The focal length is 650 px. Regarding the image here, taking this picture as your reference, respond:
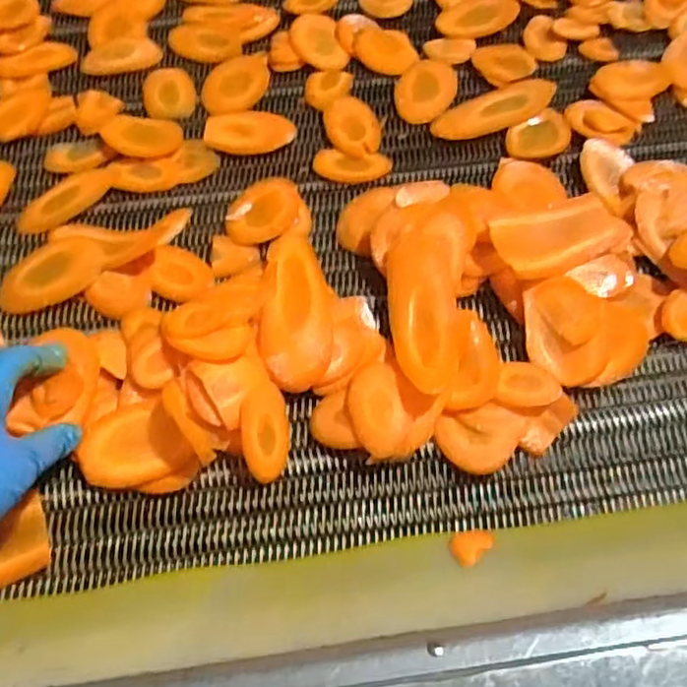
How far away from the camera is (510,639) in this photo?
32.4 centimetres

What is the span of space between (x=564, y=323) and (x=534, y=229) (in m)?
0.074

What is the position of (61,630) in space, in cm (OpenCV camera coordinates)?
(-15.1, 15.3, 34.8)

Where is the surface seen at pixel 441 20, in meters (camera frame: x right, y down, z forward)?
(0.095, -0.313, 0.630)

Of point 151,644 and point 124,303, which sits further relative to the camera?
point 124,303

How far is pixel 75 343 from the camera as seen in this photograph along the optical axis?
1.432 ft

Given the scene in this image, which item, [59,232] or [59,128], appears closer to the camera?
[59,232]

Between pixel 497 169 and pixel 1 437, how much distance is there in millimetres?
404

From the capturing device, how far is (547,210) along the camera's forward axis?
1.588ft

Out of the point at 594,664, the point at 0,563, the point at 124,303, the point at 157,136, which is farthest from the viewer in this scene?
the point at 157,136

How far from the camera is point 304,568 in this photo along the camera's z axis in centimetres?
36.4

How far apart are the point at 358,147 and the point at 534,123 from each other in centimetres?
15.4

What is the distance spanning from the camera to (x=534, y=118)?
559mm

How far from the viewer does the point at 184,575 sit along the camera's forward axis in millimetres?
367

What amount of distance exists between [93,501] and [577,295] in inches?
13.84

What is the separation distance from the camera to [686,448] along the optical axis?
0.441 m

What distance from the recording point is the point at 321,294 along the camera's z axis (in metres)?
0.461

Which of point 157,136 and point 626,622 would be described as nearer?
point 626,622

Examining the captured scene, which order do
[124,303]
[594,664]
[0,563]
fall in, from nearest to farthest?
[594,664] < [0,563] < [124,303]

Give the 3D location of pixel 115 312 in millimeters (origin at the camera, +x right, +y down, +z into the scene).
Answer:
(-162, -22, 463)

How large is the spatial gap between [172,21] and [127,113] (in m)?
0.124

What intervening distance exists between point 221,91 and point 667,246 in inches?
15.27

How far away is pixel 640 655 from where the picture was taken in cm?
31.9
